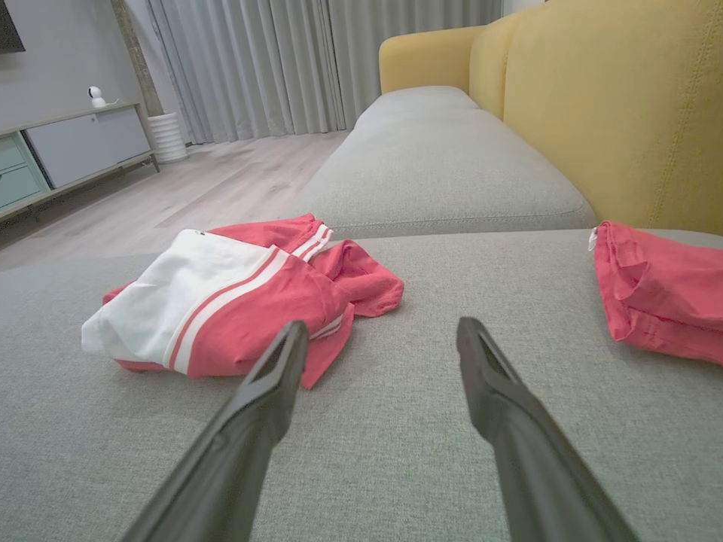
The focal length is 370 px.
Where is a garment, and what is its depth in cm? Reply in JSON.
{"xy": [247, 277], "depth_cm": 25.3}
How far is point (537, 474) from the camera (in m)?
0.064
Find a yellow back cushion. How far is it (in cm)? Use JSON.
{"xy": [682, 100], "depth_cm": 45.4}
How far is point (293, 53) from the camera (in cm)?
326.0
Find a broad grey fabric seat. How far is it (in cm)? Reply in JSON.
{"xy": [43, 437], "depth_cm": 23.8}
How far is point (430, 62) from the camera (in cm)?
244.0
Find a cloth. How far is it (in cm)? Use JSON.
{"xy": [716, 306], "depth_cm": 22.5}
